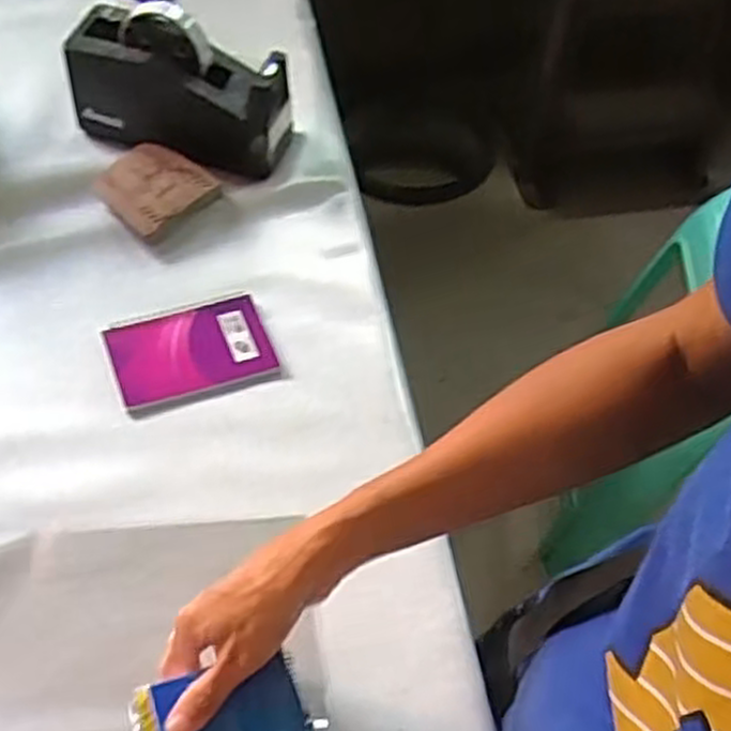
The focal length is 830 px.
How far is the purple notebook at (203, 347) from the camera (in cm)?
67.9
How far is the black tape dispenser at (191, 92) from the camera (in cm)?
76.5
